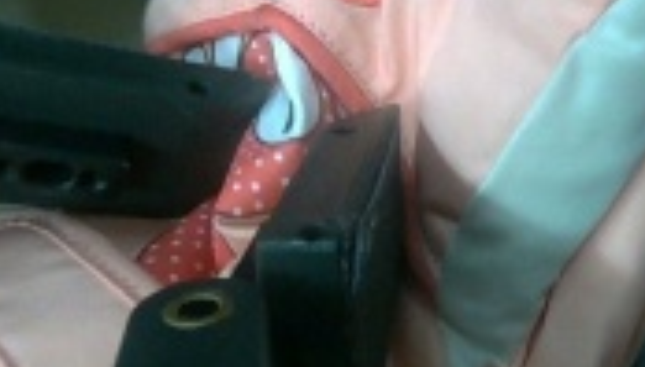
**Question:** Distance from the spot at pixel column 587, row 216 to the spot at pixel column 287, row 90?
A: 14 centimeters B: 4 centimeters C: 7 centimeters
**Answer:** B: 4 centimeters

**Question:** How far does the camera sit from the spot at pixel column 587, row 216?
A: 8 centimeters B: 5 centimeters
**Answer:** A: 8 centimeters

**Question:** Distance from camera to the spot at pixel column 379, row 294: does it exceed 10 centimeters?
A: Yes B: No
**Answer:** B: No

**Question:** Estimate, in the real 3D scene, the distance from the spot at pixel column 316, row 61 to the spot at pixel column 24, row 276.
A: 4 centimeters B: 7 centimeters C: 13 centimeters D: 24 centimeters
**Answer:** A: 4 centimeters

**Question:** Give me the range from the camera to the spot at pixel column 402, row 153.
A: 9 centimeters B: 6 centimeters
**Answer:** A: 9 centimeters

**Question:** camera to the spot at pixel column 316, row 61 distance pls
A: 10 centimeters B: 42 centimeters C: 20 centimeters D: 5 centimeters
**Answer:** A: 10 centimeters

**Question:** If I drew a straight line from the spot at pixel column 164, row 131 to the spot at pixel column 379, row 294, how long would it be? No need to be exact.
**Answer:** 3 centimeters

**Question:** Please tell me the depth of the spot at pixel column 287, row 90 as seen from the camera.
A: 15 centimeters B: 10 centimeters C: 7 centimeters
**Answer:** B: 10 centimeters

